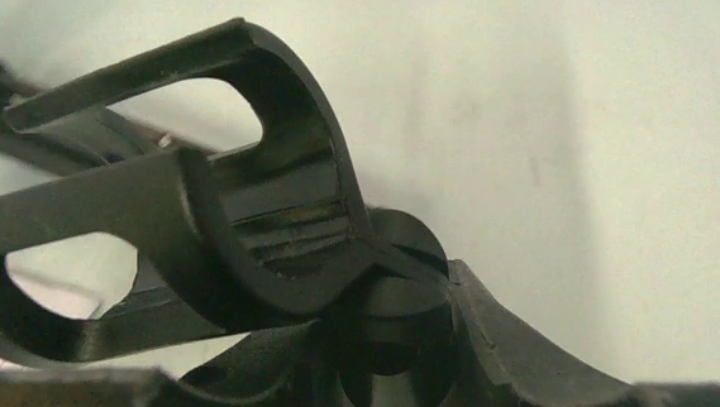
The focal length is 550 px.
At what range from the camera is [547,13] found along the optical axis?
45.8 cm

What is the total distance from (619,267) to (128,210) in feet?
0.976

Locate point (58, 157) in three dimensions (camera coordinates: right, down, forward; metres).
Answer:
(-0.179, -0.028, 0.340)

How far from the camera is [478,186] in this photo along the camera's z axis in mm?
350

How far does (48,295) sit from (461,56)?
329 mm

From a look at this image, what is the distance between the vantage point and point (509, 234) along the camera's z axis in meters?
0.326

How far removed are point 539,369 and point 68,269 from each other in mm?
333

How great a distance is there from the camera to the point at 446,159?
1.205ft

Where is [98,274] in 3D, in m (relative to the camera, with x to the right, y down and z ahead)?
(-0.156, 0.043, 0.337)

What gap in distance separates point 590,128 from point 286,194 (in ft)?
1.074

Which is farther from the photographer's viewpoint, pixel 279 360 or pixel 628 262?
pixel 628 262

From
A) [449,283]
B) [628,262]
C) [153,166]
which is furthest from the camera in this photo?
[628,262]

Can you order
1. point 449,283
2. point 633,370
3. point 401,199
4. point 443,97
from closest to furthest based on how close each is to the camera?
point 449,283
point 633,370
point 401,199
point 443,97

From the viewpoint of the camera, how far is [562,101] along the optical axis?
39.1 centimetres

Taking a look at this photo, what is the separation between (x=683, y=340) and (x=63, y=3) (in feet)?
1.894

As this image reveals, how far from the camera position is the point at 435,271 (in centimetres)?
11.5

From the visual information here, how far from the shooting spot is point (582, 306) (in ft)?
0.956

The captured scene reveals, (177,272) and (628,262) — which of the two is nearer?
(177,272)

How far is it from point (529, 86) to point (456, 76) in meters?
0.056

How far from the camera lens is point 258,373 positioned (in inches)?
3.01

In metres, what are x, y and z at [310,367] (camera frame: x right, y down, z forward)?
(-0.007, 0.025, 0.082)

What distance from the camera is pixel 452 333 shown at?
0.105 metres

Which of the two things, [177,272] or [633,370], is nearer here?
[177,272]
